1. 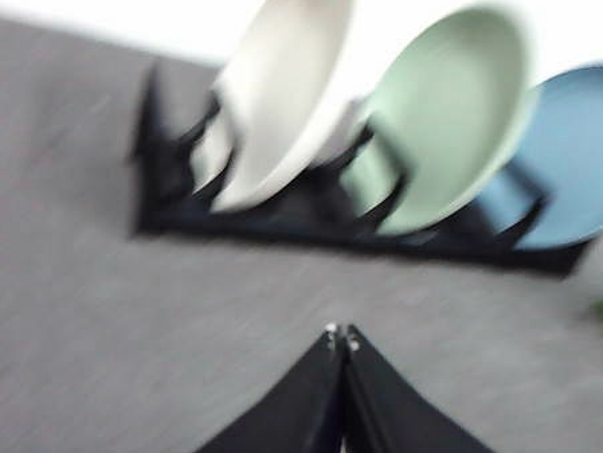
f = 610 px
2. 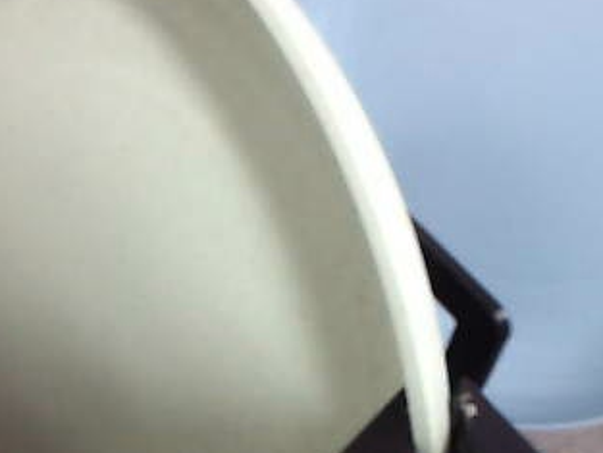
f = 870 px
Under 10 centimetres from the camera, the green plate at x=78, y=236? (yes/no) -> no
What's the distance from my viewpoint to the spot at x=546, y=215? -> The range from the camera to the spot at x=546, y=215 is 26.5 centimetres.
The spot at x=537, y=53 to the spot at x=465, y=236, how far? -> The Euclidean distance from the spot at x=537, y=53 to the spot at x=465, y=236 measures 6.3 centimetres.
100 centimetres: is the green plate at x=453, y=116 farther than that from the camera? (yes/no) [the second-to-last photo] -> no
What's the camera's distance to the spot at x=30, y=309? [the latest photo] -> In camera coordinates, the spot at x=30, y=309 has a depth of 19.1 centimetres.
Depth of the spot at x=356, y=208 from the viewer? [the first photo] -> The estimated depth of the spot at x=356, y=208 from the camera is 52.7 centimetres.
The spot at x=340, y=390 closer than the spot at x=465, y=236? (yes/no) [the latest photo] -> yes
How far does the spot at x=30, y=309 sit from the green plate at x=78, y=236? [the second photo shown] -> Measured point to point, the green plate at x=78, y=236 and the spot at x=30, y=309 are 2.5 centimetres apart.
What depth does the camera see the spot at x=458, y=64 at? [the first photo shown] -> The range from the camera to the spot at x=458, y=64 is 51.7 centimetres.
